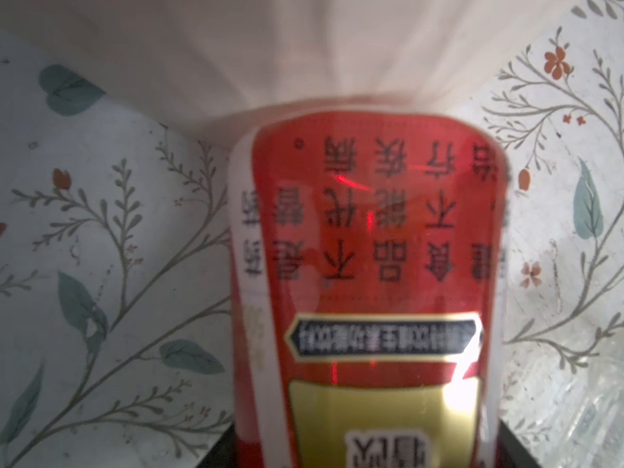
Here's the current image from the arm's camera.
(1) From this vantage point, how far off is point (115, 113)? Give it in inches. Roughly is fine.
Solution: 5 in
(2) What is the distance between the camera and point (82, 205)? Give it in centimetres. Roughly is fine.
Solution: 13 cm
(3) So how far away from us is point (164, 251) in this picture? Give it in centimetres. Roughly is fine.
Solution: 13 cm
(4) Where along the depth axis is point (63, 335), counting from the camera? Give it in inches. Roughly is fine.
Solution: 5 in
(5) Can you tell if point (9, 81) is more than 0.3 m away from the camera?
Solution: nope
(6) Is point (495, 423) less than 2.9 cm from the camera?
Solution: nope
